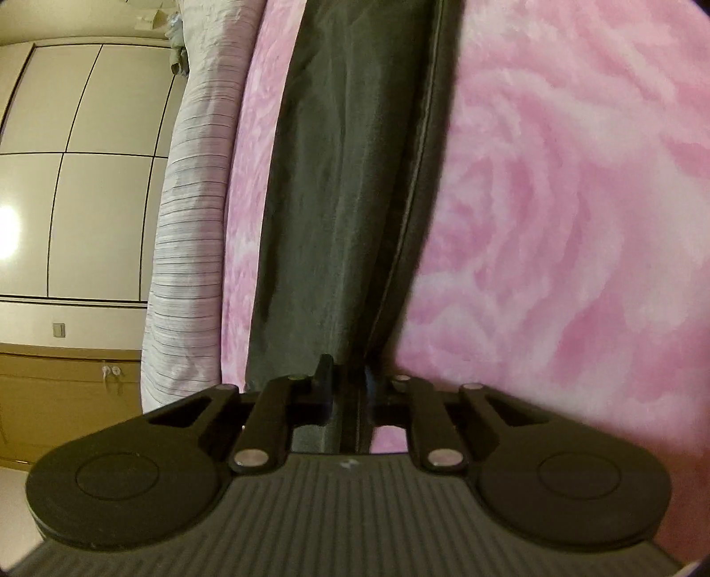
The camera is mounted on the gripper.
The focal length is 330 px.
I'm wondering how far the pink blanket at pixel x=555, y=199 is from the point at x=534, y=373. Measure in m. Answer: 0.043 m
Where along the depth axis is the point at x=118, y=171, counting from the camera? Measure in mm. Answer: 1563 mm
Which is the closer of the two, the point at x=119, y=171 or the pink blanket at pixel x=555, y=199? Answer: The pink blanket at pixel x=555, y=199
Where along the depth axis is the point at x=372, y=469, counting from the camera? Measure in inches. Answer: 2.4 in
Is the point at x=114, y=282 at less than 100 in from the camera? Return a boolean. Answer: True
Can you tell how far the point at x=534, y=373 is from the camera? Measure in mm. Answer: 73 mm
